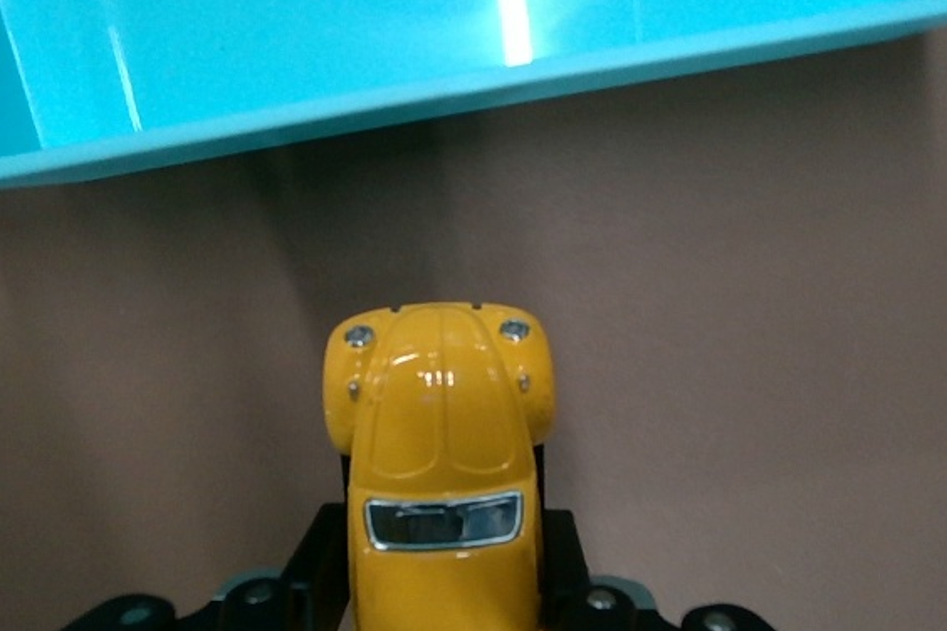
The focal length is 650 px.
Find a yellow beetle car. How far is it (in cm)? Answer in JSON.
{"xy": [439, 388], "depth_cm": 12.9}
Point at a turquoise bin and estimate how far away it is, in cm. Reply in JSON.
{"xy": [118, 44], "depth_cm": 21.6}
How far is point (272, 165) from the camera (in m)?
0.226
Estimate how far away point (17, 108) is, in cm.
21.2
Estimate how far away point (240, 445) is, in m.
0.245
